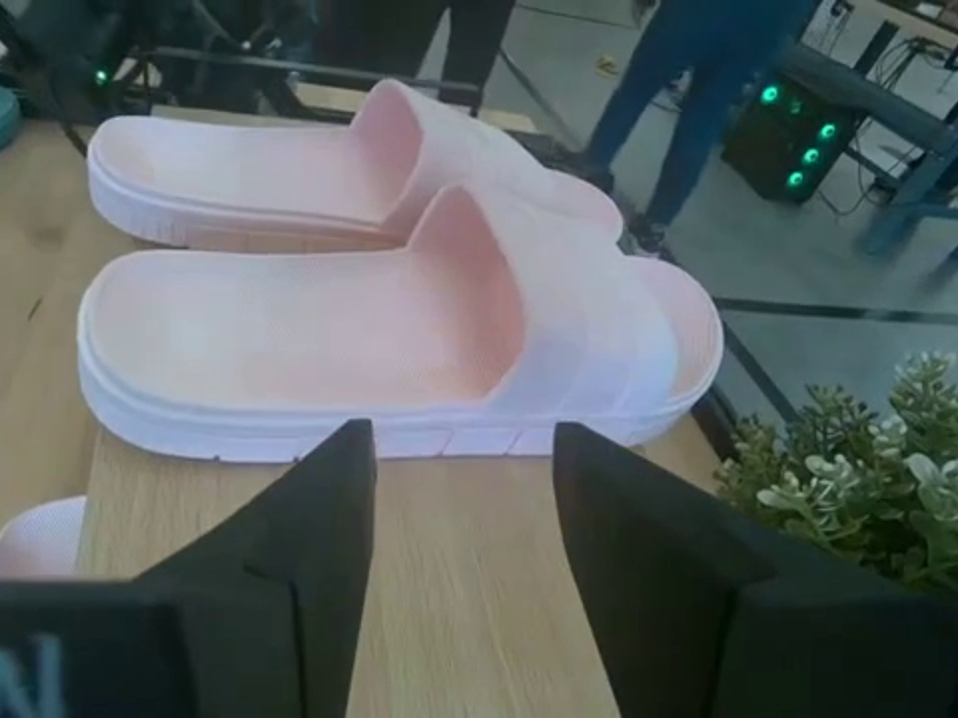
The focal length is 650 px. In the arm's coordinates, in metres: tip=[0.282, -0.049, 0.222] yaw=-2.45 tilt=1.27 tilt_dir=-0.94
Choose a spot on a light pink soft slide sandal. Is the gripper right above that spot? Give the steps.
Light pink soft slide sandal: at (478, 336)
Spot straight below the gripper: (361, 704)
Error right in the image ≈ 0.029 m
Error up in the image ≈ 0.107 m
Image right, in the arm's axes = (cos(yaw), sin(yaw)) = (cos(-2.45), sin(-2.45)) = (-0.770, -0.638)
Image up, in the arm's axes = (-sin(yaw), cos(yaw)) = (0.638, -0.770)
Move = error right × image right + error up × image up = 0.029 × (-0.770, -0.638) + 0.107 × (0.638, -0.770) = (0.046, -0.101) m
Target = tip + move = (0.282, -0.049) + (0.046, -0.101) = (0.328, -0.150) m
Distance to move = √(0.046² + (-0.101)²) = 0.111 m
Lined up (within 0.02 m)? 0.111 ≥ 0.02, so no
